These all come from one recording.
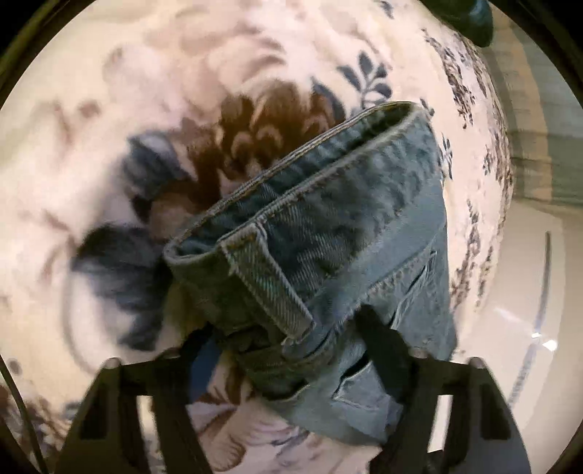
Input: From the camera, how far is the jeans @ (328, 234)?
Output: 0.086 m.
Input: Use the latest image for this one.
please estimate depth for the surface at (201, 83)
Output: 0.101 m.
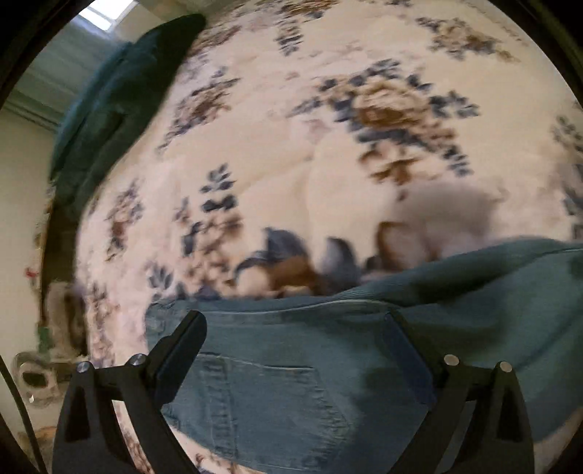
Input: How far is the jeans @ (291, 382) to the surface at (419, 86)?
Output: 0.357 m.
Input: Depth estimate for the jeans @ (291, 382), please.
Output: 0.164 m.
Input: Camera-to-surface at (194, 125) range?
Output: 0.354 m.
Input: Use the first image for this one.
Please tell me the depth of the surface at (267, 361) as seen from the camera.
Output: 0.095 m.
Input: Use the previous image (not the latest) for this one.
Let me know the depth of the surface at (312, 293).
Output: 0.087 m.
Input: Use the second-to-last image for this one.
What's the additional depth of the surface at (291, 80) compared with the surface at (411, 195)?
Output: 0.027 m.
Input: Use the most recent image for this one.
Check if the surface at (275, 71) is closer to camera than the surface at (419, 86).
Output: Nope.
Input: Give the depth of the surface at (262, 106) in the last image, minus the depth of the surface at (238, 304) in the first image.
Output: 0.206 m.
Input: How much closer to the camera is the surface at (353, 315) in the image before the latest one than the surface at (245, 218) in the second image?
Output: 0.156 m.
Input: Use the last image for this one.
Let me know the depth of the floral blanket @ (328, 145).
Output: 0.228 m.
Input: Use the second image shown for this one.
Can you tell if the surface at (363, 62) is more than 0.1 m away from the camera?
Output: Yep.
